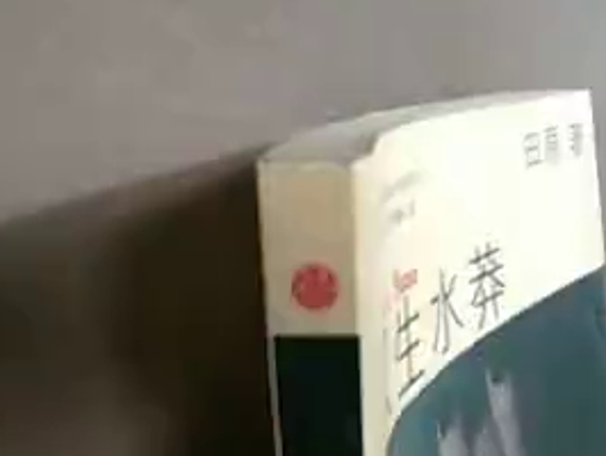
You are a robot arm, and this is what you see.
Comparing the point at (475,322) with the point at (322,306), the object at greater depth is the point at (475,322).
Depth comparison of the point at (577,386) and the point at (30,197): the farther is the point at (577,386).
The range from the camera to the point at (333,103) is 204 mm.
The point at (76,377) has a depth from the camera of 160 mm.
